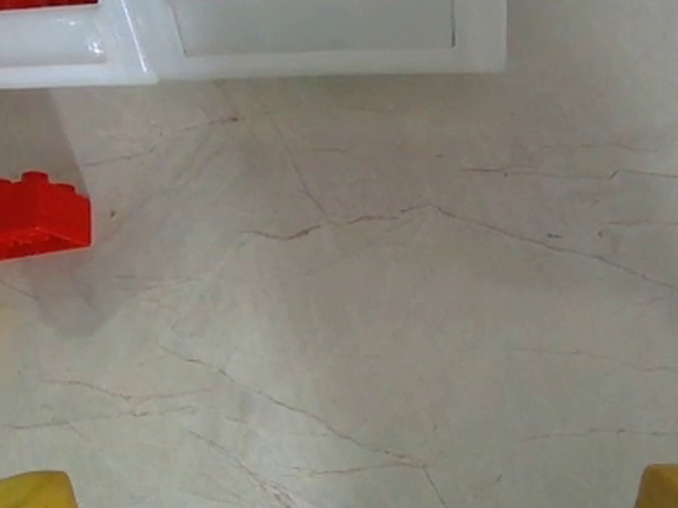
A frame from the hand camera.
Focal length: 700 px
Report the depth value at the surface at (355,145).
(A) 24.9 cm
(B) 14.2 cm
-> (A)
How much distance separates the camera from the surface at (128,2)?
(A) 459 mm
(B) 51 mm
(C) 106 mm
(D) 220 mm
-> (D)
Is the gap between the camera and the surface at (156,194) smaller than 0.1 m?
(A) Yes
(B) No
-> (B)
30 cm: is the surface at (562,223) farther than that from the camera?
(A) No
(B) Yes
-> (A)
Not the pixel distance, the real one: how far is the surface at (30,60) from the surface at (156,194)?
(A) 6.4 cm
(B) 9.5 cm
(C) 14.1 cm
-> (A)
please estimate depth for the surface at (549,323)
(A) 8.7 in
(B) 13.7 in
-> (A)
